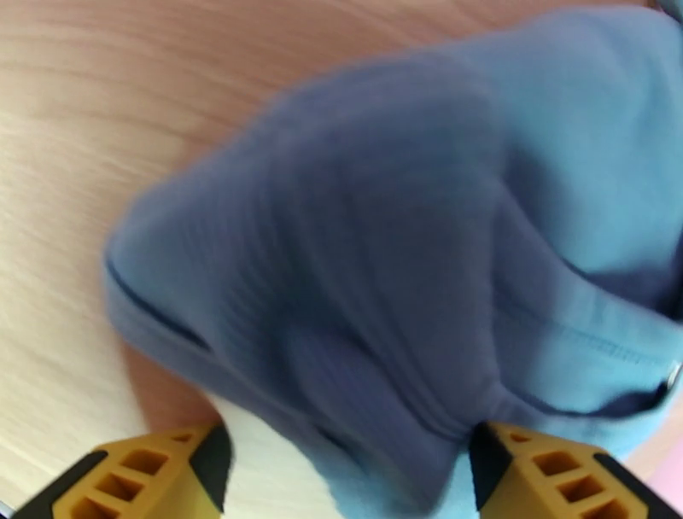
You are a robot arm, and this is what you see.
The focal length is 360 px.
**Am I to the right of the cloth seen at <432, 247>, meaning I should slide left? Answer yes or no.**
no

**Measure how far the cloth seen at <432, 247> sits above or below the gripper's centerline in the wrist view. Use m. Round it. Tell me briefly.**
Shift 0.06m up to line up.

